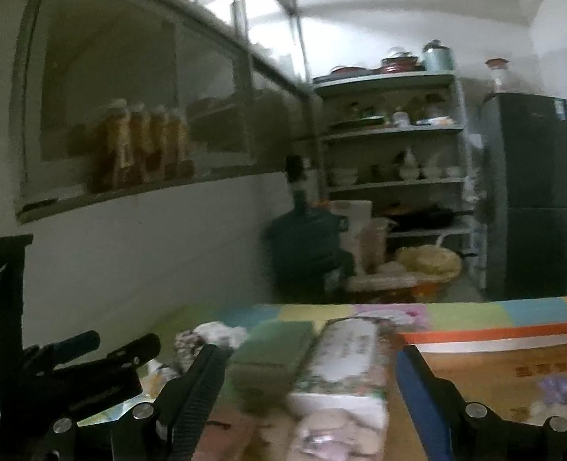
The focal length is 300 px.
From where the picture was taken, point (233, 130) is about 117.8 centimeters away.
Relative to the camera, point (349, 447) sits at a depth of 18.3 centimeters.
The depth at point (387, 355) is 26.1 centimeters.
Seen from the camera, point (492, 207) lies at a depth of 174.2 centimeters.
Point (111, 243) lies at roughly 48.6 centimeters from the camera.
